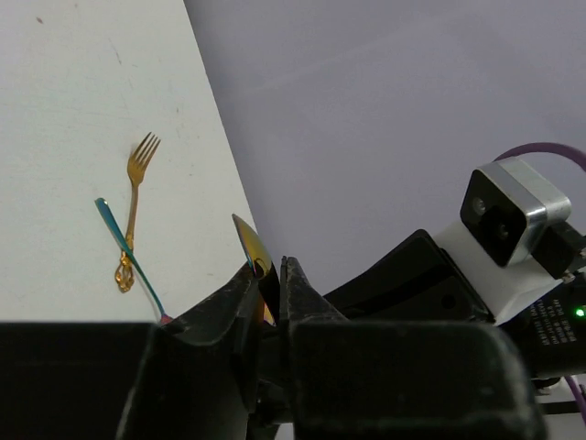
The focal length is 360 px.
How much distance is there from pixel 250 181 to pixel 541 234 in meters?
0.687

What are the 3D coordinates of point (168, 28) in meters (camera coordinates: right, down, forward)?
(-0.206, -0.339, 0.620)

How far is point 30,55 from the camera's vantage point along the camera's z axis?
349 mm

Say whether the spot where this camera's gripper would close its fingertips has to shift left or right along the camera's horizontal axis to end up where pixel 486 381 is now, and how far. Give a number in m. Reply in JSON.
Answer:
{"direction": "right", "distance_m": 0.023}

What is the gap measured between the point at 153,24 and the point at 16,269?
0.465 m

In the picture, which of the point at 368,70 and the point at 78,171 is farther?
the point at 368,70

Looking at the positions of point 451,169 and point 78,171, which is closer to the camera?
point 78,171

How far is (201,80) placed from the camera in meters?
0.698

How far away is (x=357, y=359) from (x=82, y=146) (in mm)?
427

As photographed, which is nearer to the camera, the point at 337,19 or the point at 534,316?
the point at 534,316

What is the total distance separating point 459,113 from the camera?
0.690 meters

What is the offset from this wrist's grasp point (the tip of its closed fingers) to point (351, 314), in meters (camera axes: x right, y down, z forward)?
(0.039, 0.031, 0.038)

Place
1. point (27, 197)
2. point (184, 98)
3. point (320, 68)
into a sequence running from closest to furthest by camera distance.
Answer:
point (27, 197) → point (184, 98) → point (320, 68)

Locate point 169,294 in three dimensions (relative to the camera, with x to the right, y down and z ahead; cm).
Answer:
(-14.8, 9.1, 45.7)

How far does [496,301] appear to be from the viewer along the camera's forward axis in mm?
182

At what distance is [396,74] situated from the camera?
0.704 meters

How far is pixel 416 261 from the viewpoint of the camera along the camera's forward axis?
0.634ft

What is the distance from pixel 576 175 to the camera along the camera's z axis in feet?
2.094

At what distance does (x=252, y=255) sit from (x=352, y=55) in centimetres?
70.3

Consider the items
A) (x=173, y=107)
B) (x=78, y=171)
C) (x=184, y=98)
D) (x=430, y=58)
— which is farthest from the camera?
(x=430, y=58)

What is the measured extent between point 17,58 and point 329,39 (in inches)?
21.94

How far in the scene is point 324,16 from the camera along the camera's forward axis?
0.715 meters

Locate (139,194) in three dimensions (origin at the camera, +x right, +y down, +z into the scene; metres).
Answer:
(-0.184, -0.036, 0.450)

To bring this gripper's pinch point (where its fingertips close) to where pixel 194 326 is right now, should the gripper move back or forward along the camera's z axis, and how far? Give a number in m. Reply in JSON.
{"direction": "back", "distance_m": 0.074}

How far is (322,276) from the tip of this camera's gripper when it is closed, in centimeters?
68.8

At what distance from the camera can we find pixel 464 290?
179 millimetres
